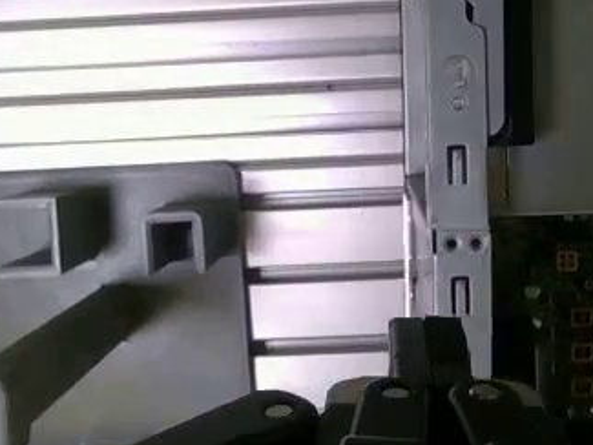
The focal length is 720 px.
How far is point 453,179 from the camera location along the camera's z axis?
0.670 ft

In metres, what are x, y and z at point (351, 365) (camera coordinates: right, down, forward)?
(0.030, 0.076, 0.393)

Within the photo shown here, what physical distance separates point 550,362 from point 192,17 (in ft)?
0.843

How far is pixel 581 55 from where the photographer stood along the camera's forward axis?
0.208 m

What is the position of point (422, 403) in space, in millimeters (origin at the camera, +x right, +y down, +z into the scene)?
(21, 29, 119)

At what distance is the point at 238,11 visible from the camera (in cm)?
37.0

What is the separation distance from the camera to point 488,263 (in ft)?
0.677

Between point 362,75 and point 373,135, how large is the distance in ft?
0.104

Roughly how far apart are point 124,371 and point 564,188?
0.268m

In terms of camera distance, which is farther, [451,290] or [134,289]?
[134,289]

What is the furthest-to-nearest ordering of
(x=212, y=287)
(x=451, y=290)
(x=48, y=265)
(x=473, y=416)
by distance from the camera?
(x=212, y=287) → (x=48, y=265) → (x=451, y=290) → (x=473, y=416)

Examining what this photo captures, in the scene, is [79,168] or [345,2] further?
[79,168]

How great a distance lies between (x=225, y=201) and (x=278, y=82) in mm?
68

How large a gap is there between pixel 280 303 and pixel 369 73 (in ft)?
0.428

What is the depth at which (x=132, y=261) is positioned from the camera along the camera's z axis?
0.393 meters

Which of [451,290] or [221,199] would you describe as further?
[221,199]

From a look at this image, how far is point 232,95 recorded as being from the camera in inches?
14.87

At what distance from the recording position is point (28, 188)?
1.288ft

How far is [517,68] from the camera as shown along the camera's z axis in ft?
0.654

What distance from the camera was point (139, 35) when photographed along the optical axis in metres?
0.378

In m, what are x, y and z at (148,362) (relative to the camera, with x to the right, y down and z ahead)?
(-0.077, 0.073, 0.400)

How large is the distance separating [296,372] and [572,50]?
24.4 centimetres

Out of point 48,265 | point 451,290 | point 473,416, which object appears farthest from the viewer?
point 48,265
